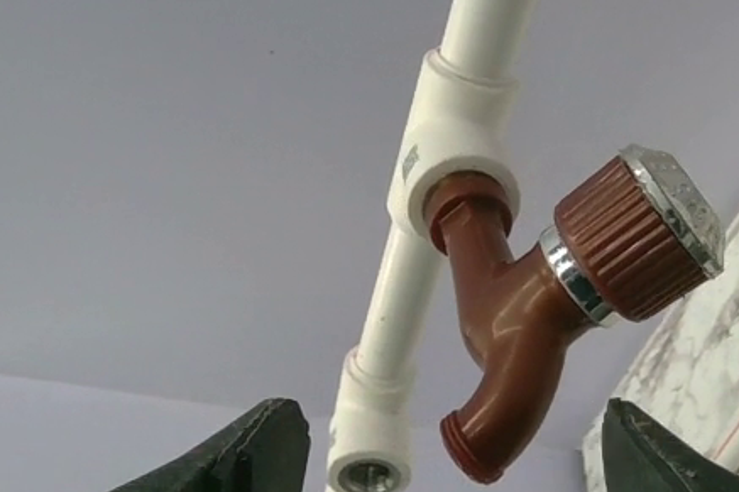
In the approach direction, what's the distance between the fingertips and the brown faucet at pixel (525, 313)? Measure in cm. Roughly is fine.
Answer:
roughly 3 centimeters
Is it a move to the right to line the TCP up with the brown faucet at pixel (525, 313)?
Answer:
yes
